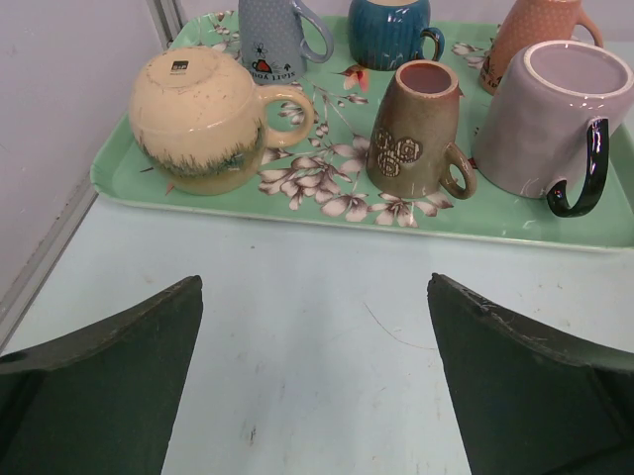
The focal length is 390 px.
Input: Which side should the gripper move toward to decrease its distance from the grey dotted mug?
Output: left
Input: Can you tell me if the grey dotted mug is right or left of the black handle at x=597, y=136 in this shot?
Output: left
Input: The grey dotted mug is the goal; which way does the black handle move relative to the camera: farther or closer?
Output: farther
Input: On the image's horizontal axis, does the blue cup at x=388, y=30 fall left or right of the black handle?
Output: left
